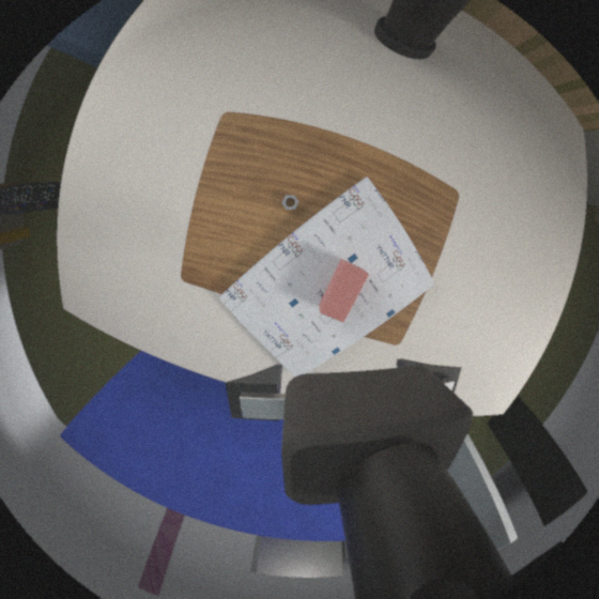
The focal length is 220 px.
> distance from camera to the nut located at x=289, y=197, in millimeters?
About 224 mm.
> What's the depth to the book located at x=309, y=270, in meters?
About 0.248 m.
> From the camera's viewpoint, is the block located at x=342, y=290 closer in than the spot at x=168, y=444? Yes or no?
Yes.
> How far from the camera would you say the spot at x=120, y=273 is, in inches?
About 10.7 in.
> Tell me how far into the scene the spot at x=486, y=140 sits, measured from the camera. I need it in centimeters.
About 17.9 cm.
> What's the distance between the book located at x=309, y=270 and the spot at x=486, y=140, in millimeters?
About 328 mm.
